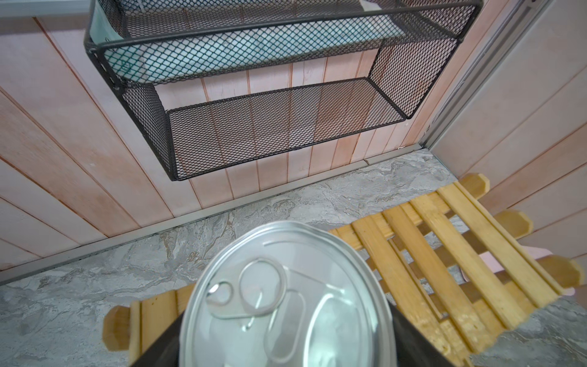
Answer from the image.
Operator: How far does the camera sit from the point at x=453, y=110 in centimetres? Format: JSON
Robot: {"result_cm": 54.9}
Operator: Looking at this photo, is the point at x=445, y=150 or the point at x=454, y=283 farther from where the picture was taken? Format: JSON
Robot: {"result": "point at x=445, y=150"}
Operator: Less than 30 centimetres between the lens and the point at x=59, y=249? Format: JSON
Robot: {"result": false}
Operator: What's the camera's distance to the point at x=489, y=59 in centimetres? Format: JSON
Robot: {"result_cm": 45.8}
Operator: Give the depth of the point at x=531, y=84 relative to the camera. Report lengths in centimetres. Format: JSON
Robot: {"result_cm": 43.1}
Operator: What depth does the camera see the point at x=500, y=274 at in centimetres? Format: JSON
Robot: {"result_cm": 15.7}
Operator: How much distance lies between the point at x=445, y=150 and the point at x=500, y=274, point to point in centimetres? Format: JSON
Robot: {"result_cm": 57.8}
